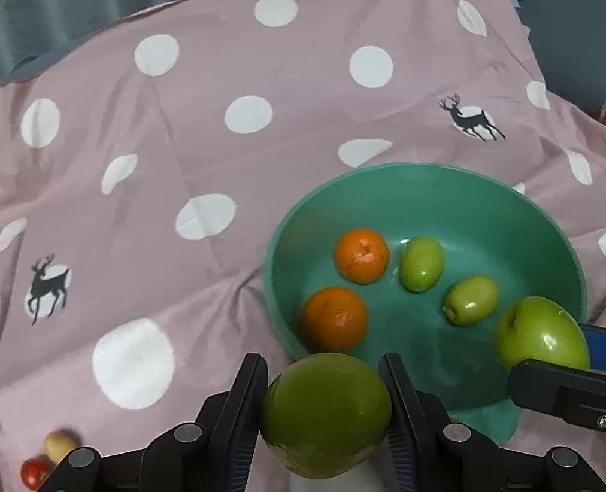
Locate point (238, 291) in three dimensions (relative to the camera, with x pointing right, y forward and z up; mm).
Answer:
(-48, 267, -33)

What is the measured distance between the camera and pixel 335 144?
453 mm

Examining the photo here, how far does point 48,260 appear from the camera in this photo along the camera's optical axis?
366 mm

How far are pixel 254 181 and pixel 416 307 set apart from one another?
23.4 centimetres

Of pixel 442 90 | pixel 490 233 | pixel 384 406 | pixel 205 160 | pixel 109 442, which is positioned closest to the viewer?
pixel 384 406

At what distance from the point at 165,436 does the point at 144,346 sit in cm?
20.5

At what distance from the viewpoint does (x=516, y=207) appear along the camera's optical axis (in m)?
0.246

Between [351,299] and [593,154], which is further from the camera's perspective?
[593,154]

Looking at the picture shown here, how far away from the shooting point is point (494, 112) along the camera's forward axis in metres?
0.486

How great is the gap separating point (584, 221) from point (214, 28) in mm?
581

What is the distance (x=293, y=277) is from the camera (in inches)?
10.06

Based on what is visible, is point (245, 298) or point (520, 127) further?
point (520, 127)

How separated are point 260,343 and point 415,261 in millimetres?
130

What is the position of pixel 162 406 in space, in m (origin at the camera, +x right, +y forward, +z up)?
(-0.105, 0.240, -0.116)

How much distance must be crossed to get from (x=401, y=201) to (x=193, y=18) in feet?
1.486

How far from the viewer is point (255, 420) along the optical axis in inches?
3.65

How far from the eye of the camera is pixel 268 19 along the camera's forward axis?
0.503 m

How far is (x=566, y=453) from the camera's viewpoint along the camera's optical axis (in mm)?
57

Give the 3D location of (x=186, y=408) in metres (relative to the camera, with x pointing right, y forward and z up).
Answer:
(-0.085, 0.237, -0.115)

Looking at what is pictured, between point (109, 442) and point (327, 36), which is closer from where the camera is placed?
point (109, 442)

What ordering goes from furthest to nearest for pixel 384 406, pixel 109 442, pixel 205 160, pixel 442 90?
pixel 442 90 → pixel 205 160 → pixel 109 442 → pixel 384 406

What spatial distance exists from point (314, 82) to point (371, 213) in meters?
0.312

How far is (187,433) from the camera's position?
74mm
